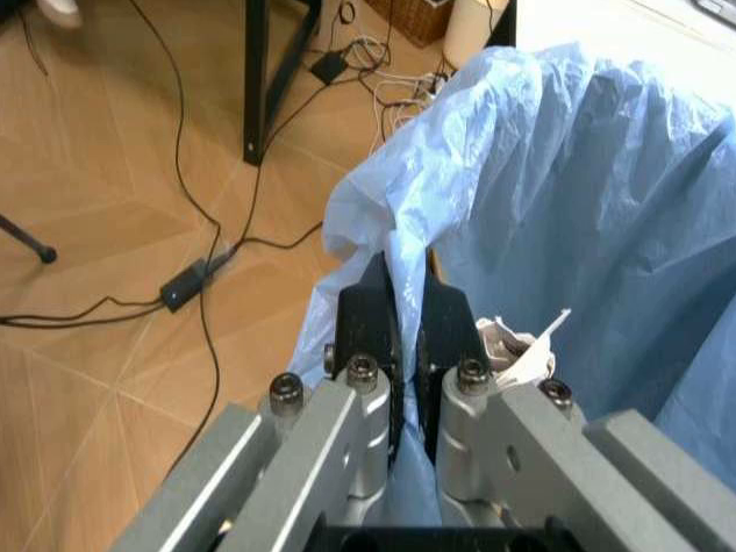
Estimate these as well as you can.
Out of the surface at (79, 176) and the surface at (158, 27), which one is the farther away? surface at (158, 27)
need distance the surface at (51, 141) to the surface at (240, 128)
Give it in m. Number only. 0.53
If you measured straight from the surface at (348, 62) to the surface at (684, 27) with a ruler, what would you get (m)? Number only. 1.35
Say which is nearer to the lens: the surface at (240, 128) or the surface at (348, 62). surface at (240, 128)
